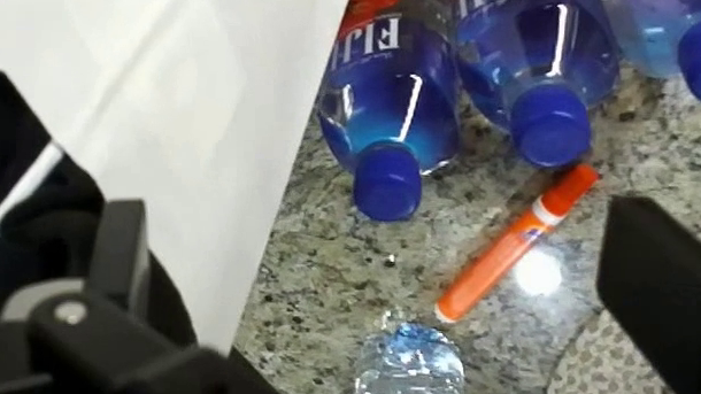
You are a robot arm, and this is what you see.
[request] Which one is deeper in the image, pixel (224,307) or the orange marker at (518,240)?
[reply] The orange marker at (518,240).
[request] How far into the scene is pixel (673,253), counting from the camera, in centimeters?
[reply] 14.7 centimeters.
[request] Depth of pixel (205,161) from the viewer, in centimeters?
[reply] 21.7 centimeters.
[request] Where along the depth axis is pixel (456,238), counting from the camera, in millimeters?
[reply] 488 millimeters.
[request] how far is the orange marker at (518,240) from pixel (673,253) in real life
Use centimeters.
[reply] 32.2 centimeters.
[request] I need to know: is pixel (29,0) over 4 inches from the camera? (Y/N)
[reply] Y.
